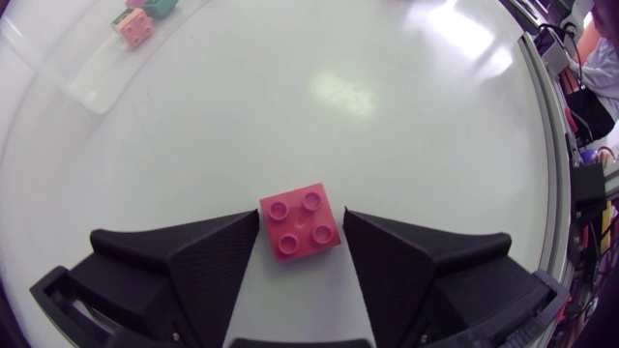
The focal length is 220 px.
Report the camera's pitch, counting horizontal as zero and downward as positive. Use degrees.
75°.
